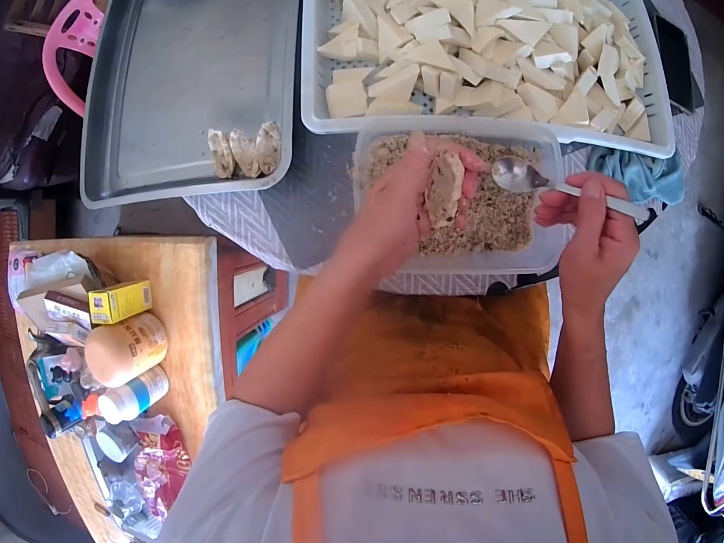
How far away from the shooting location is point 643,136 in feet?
1.094

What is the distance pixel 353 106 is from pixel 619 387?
4.416 ft

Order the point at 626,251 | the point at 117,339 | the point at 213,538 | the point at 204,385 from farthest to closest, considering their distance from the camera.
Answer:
the point at 204,385
the point at 117,339
the point at 626,251
the point at 213,538

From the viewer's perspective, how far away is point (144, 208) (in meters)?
1.179

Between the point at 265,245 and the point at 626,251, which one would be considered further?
the point at 265,245

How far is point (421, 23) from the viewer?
0.310 meters

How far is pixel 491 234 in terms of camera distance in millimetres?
376

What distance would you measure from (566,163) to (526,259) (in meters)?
0.139

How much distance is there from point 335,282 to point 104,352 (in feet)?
1.478

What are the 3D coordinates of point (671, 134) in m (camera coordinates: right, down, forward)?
(0.396, -0.185, 0.299)

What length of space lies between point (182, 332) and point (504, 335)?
54.6 centimetres

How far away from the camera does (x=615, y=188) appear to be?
0.212 meters

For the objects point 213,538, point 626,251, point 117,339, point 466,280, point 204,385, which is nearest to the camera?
point 213,538

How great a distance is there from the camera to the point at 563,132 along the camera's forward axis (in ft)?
1.073

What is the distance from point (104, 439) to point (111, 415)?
0.559 ft

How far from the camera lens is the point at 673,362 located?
95.9cm

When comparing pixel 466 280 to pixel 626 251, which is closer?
pixel 626 251

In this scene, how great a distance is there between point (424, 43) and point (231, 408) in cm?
41.7

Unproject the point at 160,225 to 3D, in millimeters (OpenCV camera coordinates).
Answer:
(-722, -174, 1130)

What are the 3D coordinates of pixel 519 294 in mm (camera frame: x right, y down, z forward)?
(209, 28, 440)

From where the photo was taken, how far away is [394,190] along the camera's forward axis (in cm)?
24.1

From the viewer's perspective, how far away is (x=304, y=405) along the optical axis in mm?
320
